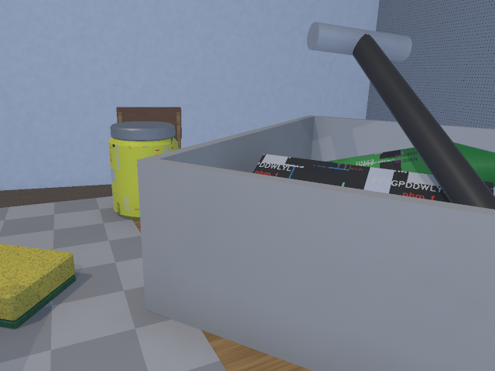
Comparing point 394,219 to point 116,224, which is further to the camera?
point 116,224

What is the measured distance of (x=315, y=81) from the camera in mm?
4093

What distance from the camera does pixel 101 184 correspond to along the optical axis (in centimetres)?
368.7

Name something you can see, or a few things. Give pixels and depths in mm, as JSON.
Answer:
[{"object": "hammer", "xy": [405, 107], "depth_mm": 313}]

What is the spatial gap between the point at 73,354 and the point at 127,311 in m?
0.052

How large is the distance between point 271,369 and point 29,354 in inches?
6.23

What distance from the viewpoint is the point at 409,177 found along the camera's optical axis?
309 millimetres

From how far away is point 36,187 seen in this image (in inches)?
138.24

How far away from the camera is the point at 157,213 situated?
26.5 cm

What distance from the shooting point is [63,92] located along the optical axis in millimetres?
3362

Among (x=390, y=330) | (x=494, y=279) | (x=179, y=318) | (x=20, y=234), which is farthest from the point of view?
(x=20, y=234)

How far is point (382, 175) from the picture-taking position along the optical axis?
0.317 meters

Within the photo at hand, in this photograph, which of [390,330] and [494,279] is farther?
[390,330]

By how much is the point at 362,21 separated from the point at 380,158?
13.926ft

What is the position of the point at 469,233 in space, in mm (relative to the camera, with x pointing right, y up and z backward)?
(106, -23, -178)

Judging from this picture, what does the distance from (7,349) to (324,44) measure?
36.5cm

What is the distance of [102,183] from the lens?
3688mm

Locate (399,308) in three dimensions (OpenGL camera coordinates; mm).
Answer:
(82, -66, -202)
